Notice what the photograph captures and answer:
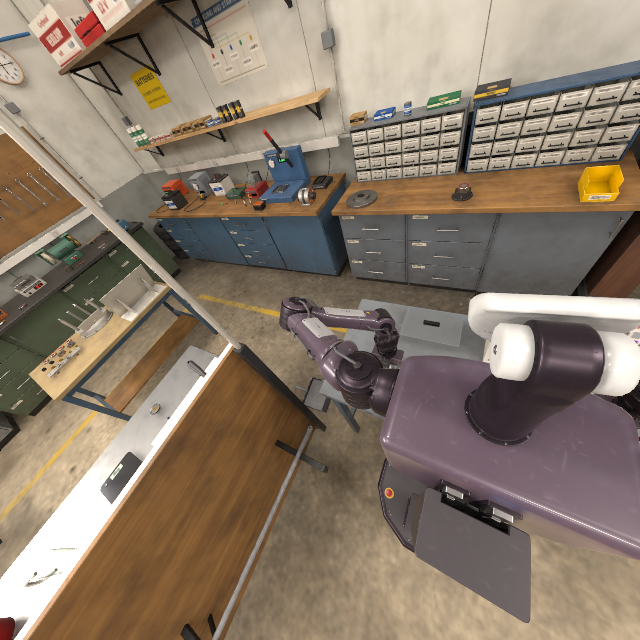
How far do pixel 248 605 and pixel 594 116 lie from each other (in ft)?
11.099

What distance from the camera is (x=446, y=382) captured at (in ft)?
1.256

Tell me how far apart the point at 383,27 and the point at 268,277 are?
2.412m

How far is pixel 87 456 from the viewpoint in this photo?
2.298 meters

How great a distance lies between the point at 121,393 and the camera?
7.408 feet

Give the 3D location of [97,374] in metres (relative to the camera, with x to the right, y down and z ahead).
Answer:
(-2.794, 0.684, 3.000)

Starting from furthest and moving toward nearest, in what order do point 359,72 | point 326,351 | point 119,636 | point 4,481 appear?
1. point 4,481
2. point 359,72
3. point 119,636
4. point 326,351

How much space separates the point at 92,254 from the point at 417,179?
387.1 cm

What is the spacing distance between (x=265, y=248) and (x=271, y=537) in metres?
2.673

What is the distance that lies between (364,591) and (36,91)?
5.611m

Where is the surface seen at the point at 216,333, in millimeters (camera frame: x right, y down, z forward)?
(-1219, 159, 2814)

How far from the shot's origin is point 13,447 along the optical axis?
264.3 cm

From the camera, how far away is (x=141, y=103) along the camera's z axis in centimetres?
283.7

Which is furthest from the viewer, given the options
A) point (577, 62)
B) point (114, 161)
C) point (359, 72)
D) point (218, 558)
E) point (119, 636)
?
point (114, 161)

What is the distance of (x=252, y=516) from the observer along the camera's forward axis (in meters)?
1.259

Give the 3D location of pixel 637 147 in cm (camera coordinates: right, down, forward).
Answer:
(201.2, -109.3, 151.4)

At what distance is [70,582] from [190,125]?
11.201ft

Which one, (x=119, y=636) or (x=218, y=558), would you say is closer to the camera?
(x=119, y=636)

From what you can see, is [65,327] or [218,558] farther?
[65,327]

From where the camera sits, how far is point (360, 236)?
2.162 meters

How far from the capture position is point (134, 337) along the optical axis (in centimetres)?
325.6

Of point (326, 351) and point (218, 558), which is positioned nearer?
point (326, 351)

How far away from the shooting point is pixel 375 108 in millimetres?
1936
